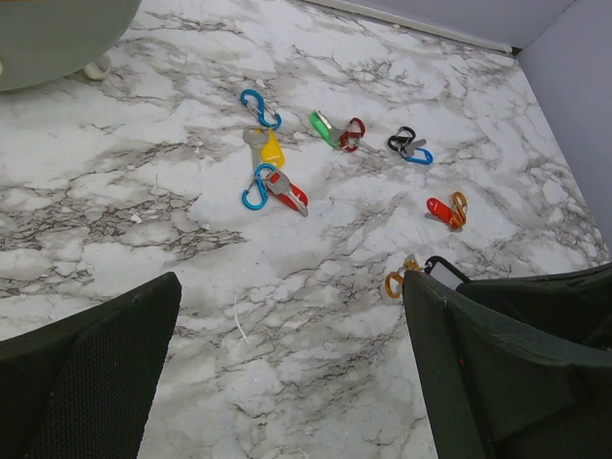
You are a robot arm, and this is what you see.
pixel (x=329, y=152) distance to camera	413 mm
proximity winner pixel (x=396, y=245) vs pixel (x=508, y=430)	Pixel (x=508, y=430)
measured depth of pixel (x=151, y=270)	295 mm
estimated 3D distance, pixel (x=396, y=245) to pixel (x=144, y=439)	279 mm
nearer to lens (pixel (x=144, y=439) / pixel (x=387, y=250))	Pixel (x=144, y=439)
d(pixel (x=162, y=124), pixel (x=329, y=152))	170 mm
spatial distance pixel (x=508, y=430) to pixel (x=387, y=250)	324 mm
